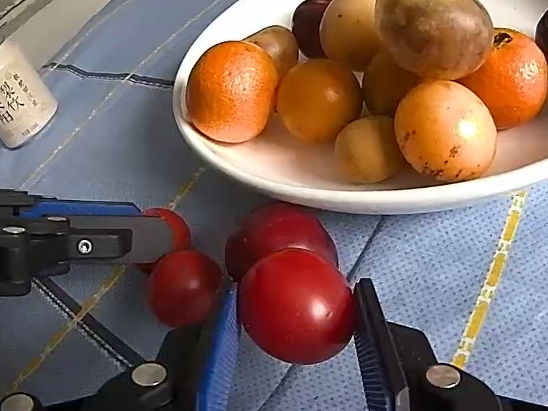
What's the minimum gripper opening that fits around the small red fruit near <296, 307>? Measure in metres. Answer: ~0.029 m
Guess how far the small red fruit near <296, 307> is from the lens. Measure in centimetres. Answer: ~10.8 cm
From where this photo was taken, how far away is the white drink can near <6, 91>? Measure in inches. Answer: ~12.3 in
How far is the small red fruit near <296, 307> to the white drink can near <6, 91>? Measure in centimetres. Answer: ~33.7 cm
